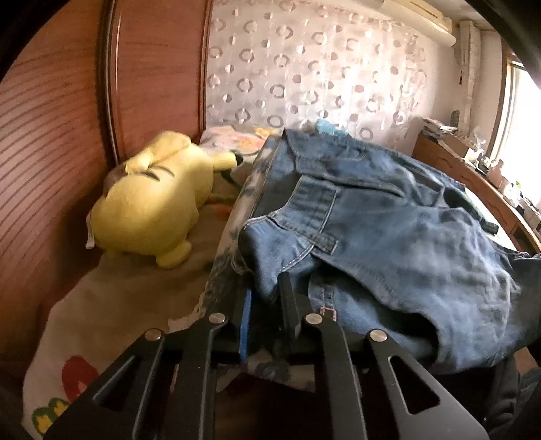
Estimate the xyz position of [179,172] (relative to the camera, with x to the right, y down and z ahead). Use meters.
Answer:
(-0.201, -0.106, 0.424)

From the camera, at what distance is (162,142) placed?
42.3 centimetres

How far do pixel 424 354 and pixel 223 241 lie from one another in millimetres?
183

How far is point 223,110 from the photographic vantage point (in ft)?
6.235

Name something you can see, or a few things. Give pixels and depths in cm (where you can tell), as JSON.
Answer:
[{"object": "wooden headboard", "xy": [50, 135]}, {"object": "yellow plush toy", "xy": [152, 203], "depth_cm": 32.1}]

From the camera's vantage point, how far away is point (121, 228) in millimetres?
296

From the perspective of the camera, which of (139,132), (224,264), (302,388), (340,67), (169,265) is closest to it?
(302,388)

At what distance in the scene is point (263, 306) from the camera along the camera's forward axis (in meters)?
0.104

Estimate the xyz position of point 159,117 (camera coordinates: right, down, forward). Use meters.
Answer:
(-0.429, -0.404, 0.669)

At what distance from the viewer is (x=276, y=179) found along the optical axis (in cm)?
26.5

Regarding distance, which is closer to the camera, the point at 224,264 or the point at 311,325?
the point at 311,325

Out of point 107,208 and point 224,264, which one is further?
point 107,208

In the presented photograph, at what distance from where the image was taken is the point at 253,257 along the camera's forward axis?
11.9cm

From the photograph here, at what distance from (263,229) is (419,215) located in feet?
0.590

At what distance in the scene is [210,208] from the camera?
0.534 meters

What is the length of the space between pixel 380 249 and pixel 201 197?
0.446m

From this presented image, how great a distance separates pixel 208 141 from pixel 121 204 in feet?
2.303

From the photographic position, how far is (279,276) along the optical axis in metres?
0.112
